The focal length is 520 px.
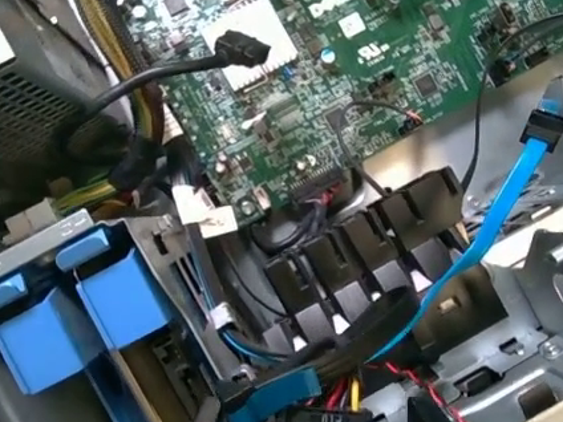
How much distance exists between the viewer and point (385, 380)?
0.23 m

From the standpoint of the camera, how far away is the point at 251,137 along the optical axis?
12.39 inches

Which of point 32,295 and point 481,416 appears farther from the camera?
point 481,416

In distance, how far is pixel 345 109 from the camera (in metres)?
0.30

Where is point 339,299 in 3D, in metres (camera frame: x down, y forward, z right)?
(0.040, 0.240, 0.026)

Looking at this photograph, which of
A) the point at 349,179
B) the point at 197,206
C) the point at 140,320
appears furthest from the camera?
the point at 349,179

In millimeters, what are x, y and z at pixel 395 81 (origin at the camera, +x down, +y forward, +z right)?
(-79, 318, 69)

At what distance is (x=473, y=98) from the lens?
12.66 inches

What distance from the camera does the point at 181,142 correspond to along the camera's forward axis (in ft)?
0.85

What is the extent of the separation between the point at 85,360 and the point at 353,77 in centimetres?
22.2

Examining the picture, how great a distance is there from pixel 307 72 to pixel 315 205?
81 millimetres

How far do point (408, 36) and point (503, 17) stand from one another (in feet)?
0.19

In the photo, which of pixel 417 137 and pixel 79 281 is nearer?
pixel 79 281

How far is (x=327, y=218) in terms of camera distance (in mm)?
328

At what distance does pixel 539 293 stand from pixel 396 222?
0.223ft

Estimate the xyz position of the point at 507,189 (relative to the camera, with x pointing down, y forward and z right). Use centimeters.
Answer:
(-0.9, 20.6, 8.9)

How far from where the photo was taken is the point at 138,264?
0.18 meters

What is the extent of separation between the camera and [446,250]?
0.791ft

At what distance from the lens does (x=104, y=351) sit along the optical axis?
0.637 ft

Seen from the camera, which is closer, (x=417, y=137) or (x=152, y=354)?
(x=152, y=354)

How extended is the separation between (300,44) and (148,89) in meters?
0.12

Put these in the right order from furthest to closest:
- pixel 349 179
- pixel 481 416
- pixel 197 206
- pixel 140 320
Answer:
pixel 349 179 → pixel 197 206 → pixel 481 416 → pixel 140 320

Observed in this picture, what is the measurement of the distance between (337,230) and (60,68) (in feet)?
0.46
